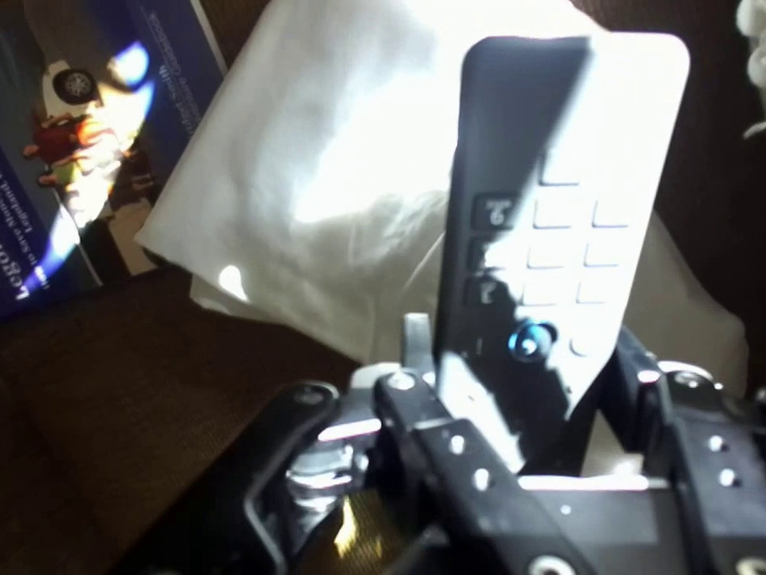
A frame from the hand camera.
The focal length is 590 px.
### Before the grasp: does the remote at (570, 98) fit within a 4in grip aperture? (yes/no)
Yes

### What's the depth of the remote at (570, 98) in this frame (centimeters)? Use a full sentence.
The camera sees the remote at (570, 98) at a depth of 11.5cm.

